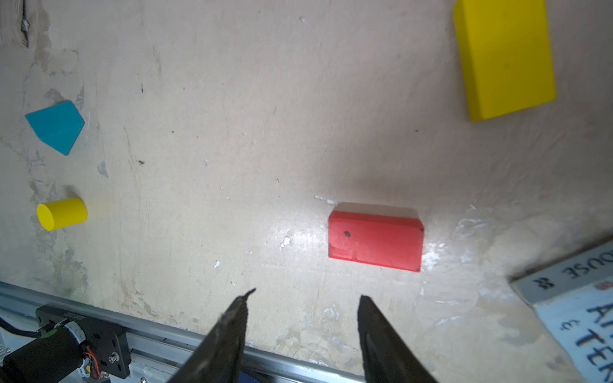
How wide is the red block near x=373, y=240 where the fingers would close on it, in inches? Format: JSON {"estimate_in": 1.2}
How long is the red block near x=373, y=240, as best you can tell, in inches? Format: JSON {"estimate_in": 2.3}
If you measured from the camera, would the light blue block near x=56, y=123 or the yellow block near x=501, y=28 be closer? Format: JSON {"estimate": "yellow block"}
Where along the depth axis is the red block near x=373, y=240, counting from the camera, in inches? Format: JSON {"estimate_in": 5.6}
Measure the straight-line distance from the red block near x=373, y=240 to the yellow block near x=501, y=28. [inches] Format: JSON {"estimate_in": 4.8}
